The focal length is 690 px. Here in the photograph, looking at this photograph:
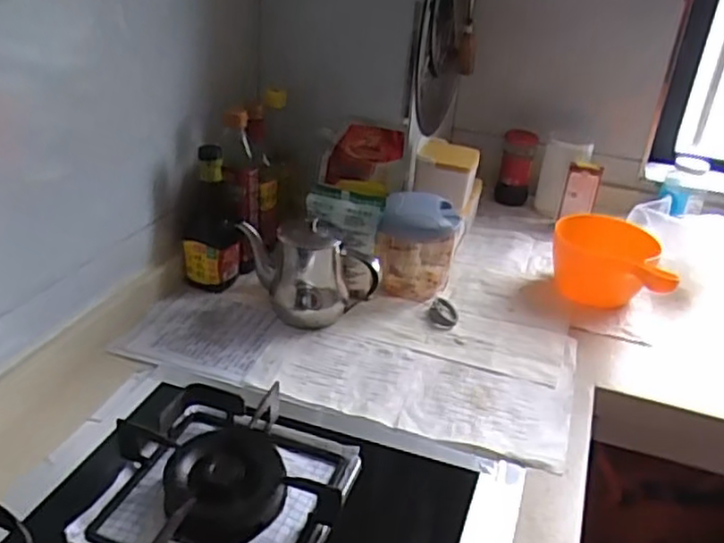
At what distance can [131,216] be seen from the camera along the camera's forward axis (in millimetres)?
888

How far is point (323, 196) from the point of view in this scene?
0.97 meters

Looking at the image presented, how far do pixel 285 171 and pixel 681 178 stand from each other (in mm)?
737

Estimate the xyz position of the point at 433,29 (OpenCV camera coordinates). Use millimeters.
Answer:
(109, -368, 1054)

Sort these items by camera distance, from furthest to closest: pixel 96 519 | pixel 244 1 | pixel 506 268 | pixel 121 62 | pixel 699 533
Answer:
pixel 699 533, pixel 506 268, pixel 244 1, pixel 121 62, pixel 96 519

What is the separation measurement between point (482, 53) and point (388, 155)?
1.109 ft

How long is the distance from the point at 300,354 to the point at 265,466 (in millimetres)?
228

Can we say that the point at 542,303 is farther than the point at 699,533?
No

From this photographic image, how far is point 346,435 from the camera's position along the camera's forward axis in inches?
29.51

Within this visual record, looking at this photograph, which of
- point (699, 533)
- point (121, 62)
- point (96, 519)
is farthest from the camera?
point (699, 533)

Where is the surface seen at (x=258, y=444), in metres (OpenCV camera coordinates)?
(-0.103, 0.172, 0.692)

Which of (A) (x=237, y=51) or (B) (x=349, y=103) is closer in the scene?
(A) (x=237, y=51)

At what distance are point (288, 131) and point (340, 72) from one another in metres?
0.17

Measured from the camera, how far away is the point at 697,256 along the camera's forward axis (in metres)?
1.10

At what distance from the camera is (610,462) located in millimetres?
1118

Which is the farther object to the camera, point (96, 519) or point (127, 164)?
point (127, 164)

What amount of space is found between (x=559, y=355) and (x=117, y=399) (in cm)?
55.2

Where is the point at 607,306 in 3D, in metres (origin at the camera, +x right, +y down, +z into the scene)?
(0.366, 0.053, 1.037)

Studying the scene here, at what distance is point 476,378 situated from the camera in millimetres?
867

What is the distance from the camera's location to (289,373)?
33.28 inches

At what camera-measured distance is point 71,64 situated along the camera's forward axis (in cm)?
76.9

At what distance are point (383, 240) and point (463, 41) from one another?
431 mm

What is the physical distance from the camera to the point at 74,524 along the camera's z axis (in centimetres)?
61.0
